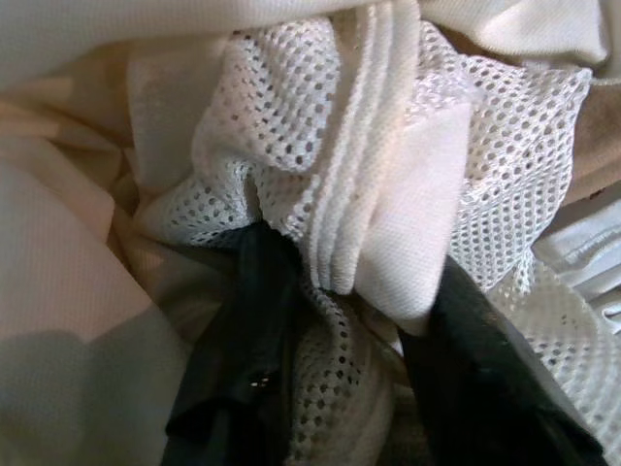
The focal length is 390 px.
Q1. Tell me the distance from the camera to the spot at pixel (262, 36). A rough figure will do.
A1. Somewhere near 7 cm.

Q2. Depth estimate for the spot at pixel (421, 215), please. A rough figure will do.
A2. 6 cm, roughly.

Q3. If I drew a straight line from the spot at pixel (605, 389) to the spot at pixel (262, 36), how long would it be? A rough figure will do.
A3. I get 9 cm.

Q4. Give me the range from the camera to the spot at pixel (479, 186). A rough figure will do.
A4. Somewhere near 8 cm.

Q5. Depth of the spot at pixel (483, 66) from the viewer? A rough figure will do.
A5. Roughly 8 cm.

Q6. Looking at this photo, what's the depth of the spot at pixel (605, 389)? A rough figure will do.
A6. Depth: 7 cm.

